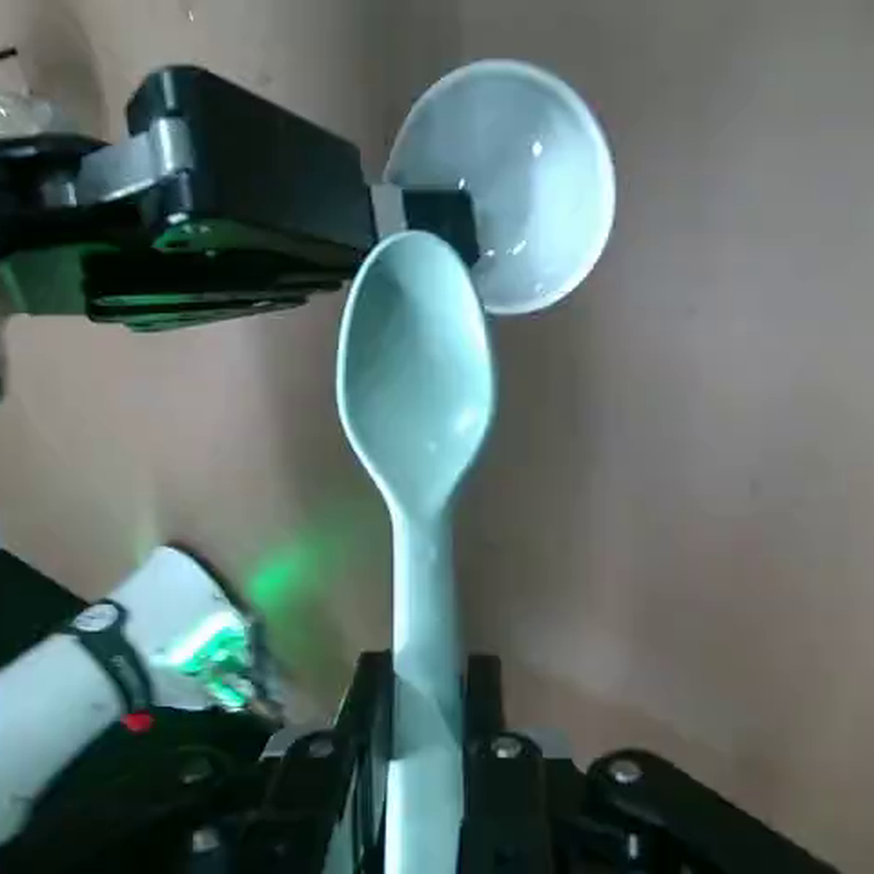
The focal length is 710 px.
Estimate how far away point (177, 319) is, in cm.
26.0
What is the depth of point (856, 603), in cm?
38.3
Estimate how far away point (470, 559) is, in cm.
53.9
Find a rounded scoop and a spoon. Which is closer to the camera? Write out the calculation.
Rounded scoop: at (503, 132), depth ≈ 27.9 cm
Spoon: at (416, 365), depth ≈ 14.9 cm
Depths: 14.9 < 27.9
Closer: spoon
